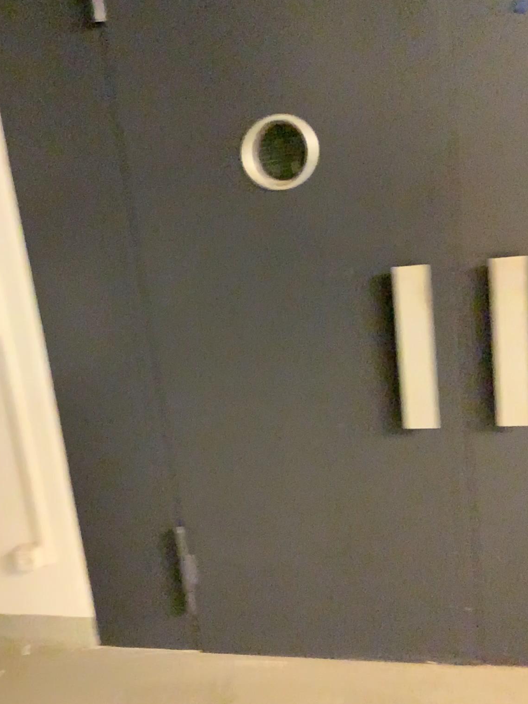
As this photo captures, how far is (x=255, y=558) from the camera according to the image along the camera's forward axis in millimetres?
2299

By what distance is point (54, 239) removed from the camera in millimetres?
2161

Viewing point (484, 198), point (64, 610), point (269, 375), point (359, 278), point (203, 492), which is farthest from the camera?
point (64, 610)

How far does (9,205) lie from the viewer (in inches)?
84.9

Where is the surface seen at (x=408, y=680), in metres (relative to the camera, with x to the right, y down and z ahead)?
(0.42, 0.95, 2.18)

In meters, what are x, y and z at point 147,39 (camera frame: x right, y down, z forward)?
(-0.31, -0.83, 1.93)

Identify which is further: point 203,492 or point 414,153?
point 203,492

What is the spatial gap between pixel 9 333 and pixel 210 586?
1.02m

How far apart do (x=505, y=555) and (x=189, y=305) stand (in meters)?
1.15

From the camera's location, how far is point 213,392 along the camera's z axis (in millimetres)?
2178

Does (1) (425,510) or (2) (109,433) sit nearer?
(1) (425,510)

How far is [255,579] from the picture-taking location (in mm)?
2321

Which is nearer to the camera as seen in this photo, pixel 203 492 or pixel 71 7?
pixel 71 7

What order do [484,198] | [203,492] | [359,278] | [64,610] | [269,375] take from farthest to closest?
[64,610] → [203,492] → [269,375] → [359,278] → [484,198]

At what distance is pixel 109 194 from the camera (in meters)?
2.09

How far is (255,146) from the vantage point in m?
1.96

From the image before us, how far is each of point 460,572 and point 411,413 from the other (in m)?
0.53

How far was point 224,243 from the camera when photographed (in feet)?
6.72

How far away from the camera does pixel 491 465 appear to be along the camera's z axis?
2058mm

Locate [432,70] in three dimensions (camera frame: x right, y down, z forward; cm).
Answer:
(41, -70, 181)

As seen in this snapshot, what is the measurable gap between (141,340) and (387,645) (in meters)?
1.19

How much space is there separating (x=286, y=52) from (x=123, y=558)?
162 centimetres

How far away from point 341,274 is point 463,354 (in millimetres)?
388
